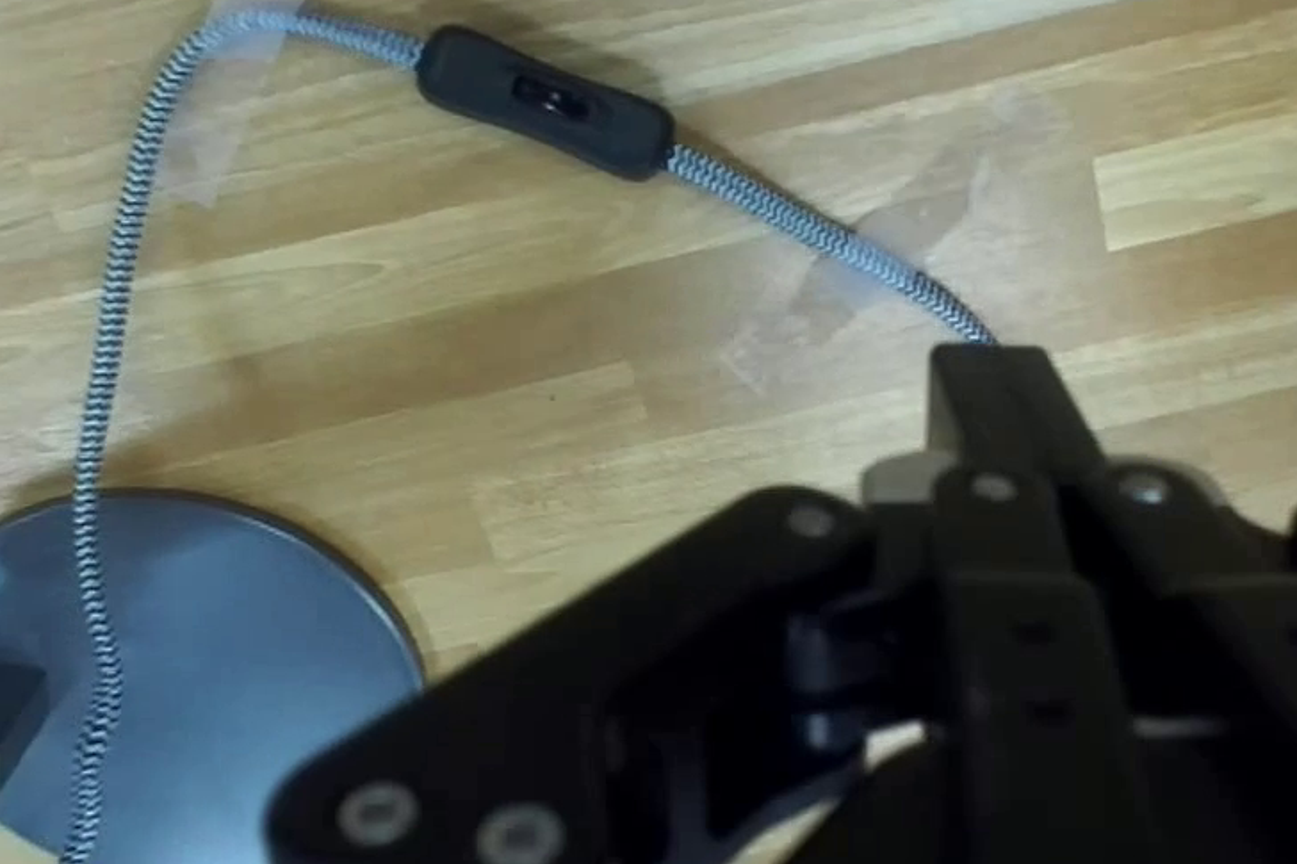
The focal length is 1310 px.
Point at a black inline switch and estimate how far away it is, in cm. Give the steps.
Position in the image: (489, 82)
Edges: (422, 55), (667, 152)
Size in the image = √((667 - 422)² + (152 - 55)²) = 264 px
True size ≈ 5.9 cm
Distance from the camera = focal length × true size / size in the image = 1310 × 5.9 / 264 = 29.3 cm
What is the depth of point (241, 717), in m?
0.373
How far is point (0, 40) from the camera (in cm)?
29.8
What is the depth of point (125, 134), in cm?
30.9
